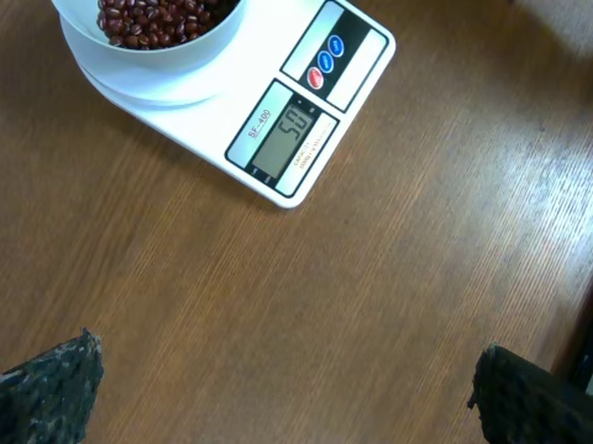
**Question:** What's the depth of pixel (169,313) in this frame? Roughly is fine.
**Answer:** From the viewpoint of this photo, pixel (169,313) is 281 mm away.

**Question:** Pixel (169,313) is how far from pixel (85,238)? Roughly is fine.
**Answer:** Between pixel (85,238) and pixel (169,313), the distance is 82 mm.

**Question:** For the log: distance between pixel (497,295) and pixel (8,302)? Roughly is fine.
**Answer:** Pixel (497,295) and pixel (8,302) sit about 349 mm from each other.

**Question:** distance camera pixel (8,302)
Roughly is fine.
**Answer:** From the lens, pixel (8,302) is about 279 mm away.

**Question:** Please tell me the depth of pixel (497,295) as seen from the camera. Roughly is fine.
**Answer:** The camera sees pixel (497,295) at a depth of 290 mm.

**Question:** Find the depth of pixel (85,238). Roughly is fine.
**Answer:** From where the picture was taken, pixel (85,238) is about 286 mm away.

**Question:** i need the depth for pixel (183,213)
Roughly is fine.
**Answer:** From where the picture was taken, pixel (183,213) is about 290 mm away.

